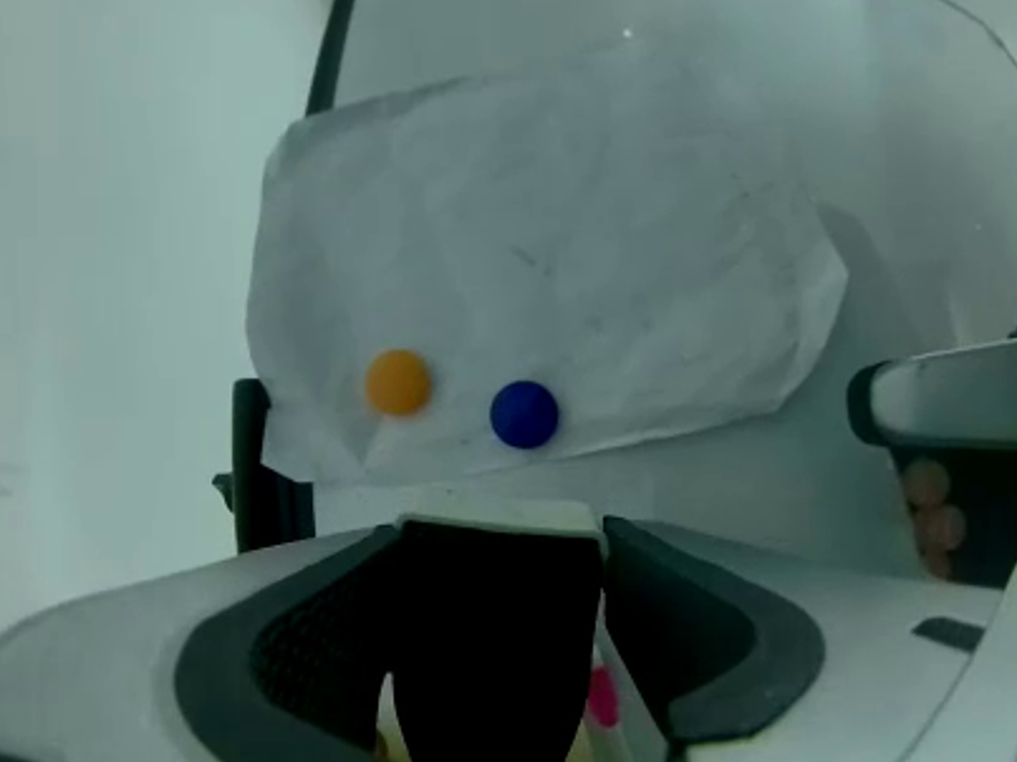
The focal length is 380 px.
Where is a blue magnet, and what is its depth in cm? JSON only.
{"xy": [523, 417], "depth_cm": 15.9}
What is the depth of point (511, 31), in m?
0.23
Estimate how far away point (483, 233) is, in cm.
18.2
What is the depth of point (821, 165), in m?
0.19
